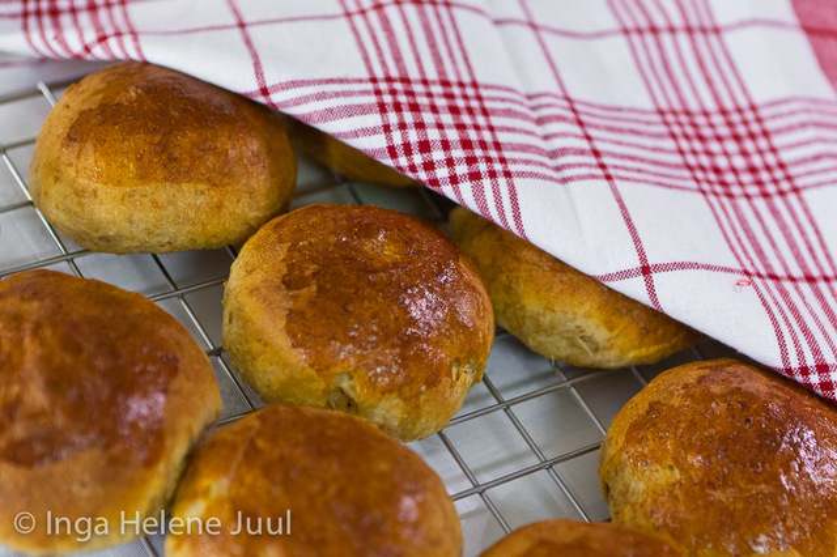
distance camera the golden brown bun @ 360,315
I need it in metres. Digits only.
0.406
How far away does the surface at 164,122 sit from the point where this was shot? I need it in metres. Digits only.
0.439
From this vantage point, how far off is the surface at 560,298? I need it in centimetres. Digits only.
45.4
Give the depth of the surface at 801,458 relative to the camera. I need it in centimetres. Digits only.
40.9
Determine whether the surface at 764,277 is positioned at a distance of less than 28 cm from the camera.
No.
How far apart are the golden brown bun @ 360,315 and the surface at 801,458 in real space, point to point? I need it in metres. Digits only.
0.142
